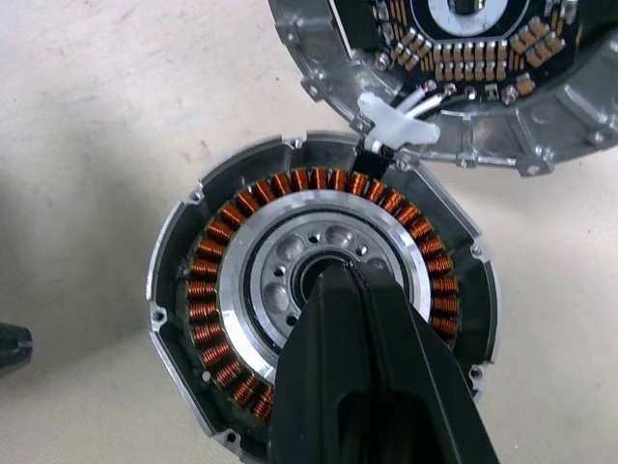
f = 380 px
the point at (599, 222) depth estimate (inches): 6.1
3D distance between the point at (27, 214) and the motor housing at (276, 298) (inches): 3.8
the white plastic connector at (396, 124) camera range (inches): 4.5
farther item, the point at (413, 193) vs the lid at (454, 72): point at (413, 193)
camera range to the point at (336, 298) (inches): 2.8
